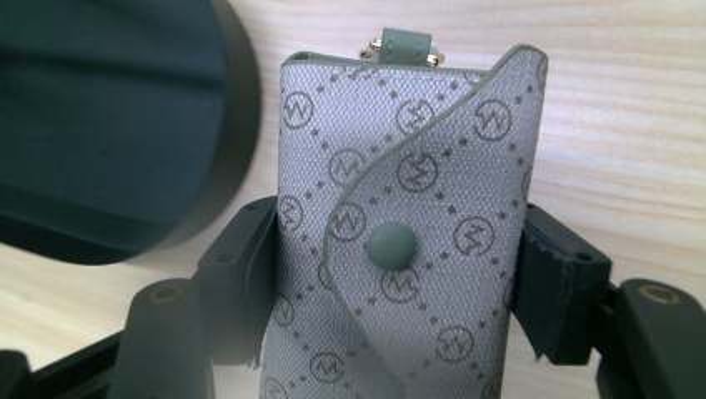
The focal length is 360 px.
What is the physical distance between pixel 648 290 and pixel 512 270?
22 millimetres

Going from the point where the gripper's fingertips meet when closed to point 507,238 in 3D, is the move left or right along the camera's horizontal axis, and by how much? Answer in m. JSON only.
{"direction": "right", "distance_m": 0.020}

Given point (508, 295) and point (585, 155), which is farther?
point (585, 155)

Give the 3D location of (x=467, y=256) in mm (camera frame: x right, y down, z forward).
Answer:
(21, 11, 67)

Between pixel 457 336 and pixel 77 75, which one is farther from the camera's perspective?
pixel 77 75

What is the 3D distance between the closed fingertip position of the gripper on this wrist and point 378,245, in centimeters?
4.7

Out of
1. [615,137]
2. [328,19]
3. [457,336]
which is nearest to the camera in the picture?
[457,336]

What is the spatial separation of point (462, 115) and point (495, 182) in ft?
0.044

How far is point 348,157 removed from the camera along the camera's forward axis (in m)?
0.068

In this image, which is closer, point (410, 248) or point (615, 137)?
point (410, 248)

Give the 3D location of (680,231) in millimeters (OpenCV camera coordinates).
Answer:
(124, 12, 136)

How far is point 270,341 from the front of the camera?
0.259 feet

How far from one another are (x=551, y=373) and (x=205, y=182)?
162mm

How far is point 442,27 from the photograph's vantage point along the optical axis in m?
0.151

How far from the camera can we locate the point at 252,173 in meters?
0.173

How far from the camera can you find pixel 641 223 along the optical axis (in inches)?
5.45

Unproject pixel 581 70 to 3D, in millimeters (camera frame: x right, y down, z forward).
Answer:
(90, -50, 140)

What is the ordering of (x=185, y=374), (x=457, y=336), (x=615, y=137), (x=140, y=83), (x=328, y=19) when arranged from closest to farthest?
(x=185, y=374), (x=457, y=336), (x=615, y=137), (x=328, y=19), (x=140, y=83)

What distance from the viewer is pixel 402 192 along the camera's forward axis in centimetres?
6.5

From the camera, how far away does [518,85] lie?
63mm

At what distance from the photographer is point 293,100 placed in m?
0.069

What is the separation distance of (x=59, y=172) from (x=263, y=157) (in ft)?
0.402

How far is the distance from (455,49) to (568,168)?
6.7cm

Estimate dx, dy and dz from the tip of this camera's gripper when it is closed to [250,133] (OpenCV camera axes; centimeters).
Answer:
(-5.5, -3.6, 5.0)

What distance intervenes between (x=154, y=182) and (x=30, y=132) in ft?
0.280

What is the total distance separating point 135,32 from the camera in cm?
18.0

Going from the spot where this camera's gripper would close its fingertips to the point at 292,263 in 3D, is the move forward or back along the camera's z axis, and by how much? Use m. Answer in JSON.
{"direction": "back", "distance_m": 0.039}
